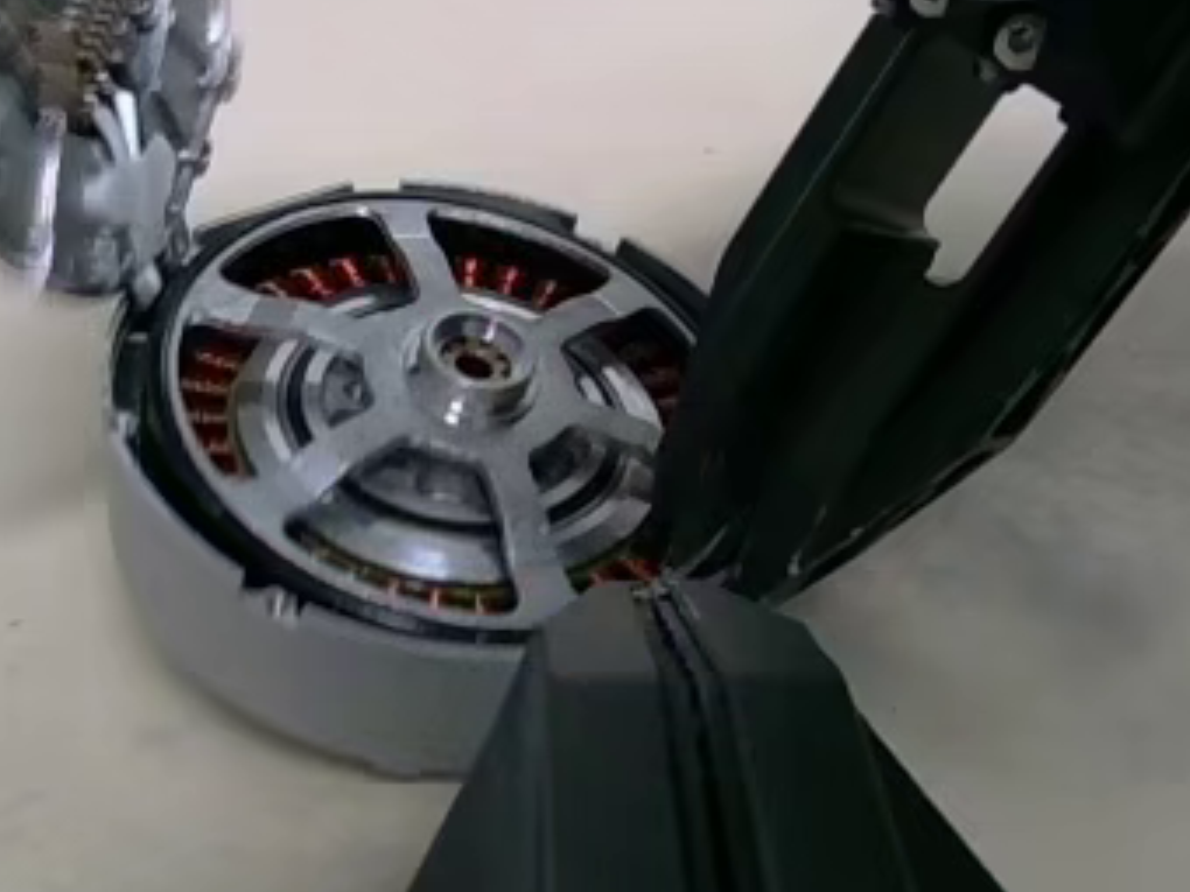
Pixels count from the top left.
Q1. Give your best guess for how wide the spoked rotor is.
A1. 6.7 cm

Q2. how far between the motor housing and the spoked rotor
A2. 3.7 cm

